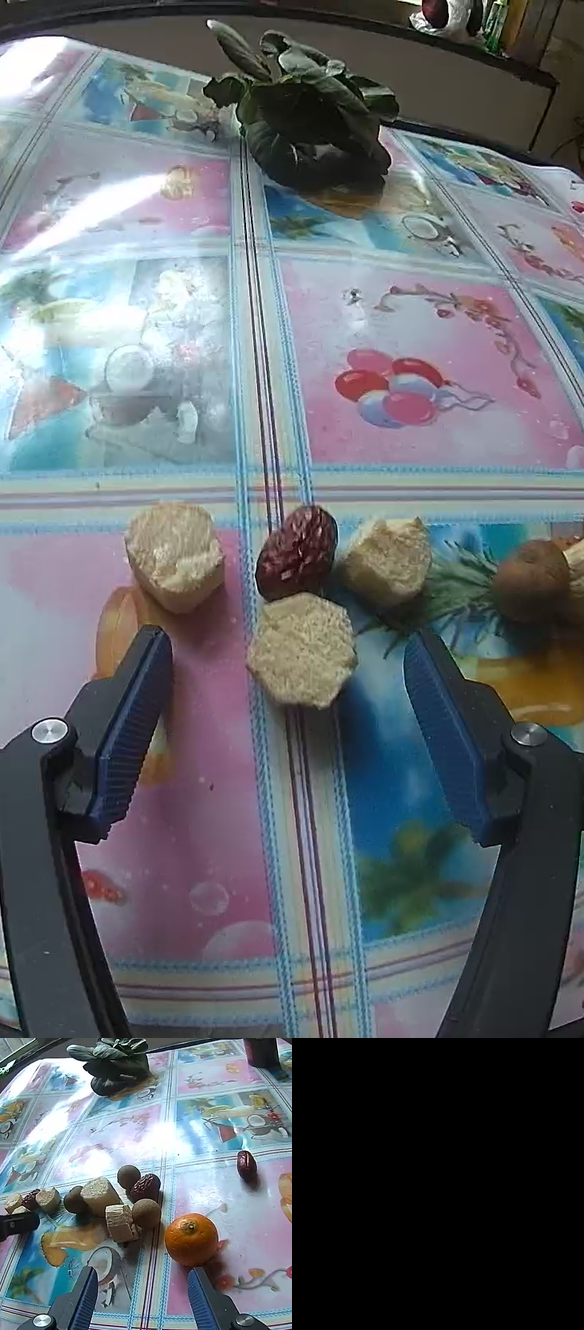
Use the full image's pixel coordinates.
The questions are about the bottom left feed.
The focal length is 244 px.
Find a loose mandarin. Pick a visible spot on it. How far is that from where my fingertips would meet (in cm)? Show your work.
Where the fingertips would meet: at (141, 1279), depth: about 12.9 cm
Loose mandarin: at (191, 1239), depth: about 14.2 cm
Forward = object depth - fingertip depth = 14.2 - 12.9 = 1.3 cm
Right of the fingertips: about 3.0 cm
Down from the fingertips: about -2.1 cm
Straight-line distance = sqrt(forward^2 + right^2 + down^2) = sqrt(1.3^2 + 3.0^2 + (-2.1)^2) = 3.9 cm
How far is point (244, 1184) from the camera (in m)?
0.18
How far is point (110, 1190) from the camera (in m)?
0.20
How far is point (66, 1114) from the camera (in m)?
0.42
